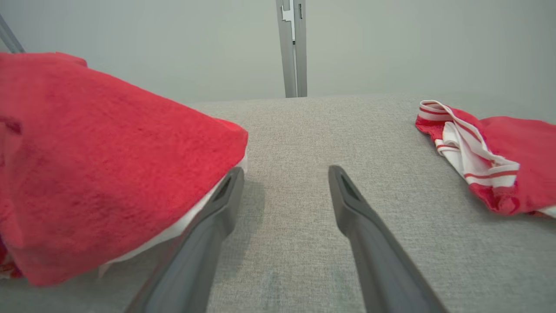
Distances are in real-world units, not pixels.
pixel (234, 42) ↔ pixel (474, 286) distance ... 711mm
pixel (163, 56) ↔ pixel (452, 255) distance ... 846mm
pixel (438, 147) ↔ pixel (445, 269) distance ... 137mm
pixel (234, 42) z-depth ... 640mm
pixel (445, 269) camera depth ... 148mm
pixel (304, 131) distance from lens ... 297mm
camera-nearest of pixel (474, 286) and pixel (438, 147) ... pixel (474, 286)
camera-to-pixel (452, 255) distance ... 154mm
